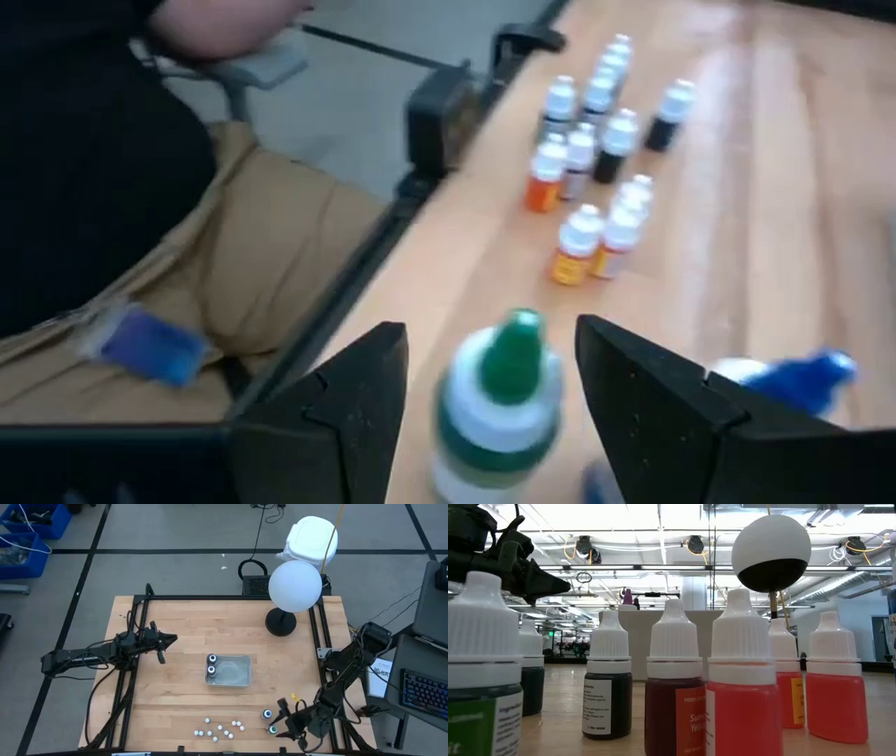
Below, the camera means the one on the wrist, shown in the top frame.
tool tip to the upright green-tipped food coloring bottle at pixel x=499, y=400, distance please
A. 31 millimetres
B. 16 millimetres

B

